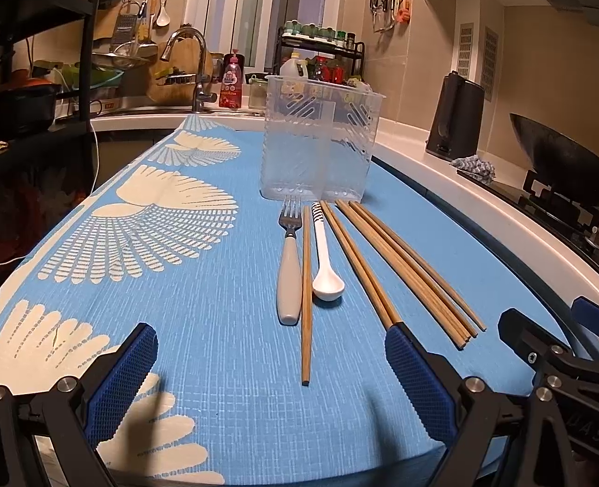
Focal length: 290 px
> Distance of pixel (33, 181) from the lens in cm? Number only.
57.6
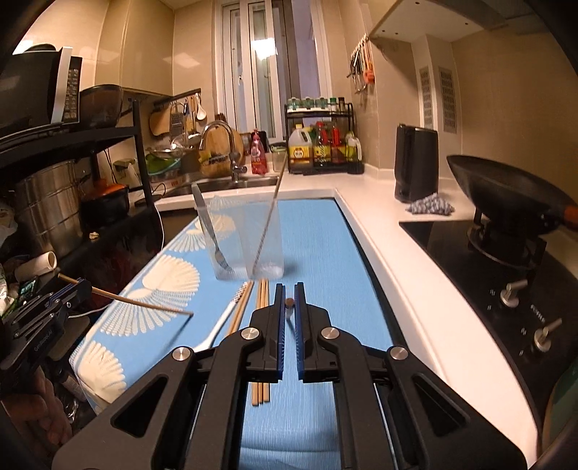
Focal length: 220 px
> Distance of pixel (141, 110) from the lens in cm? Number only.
108.9
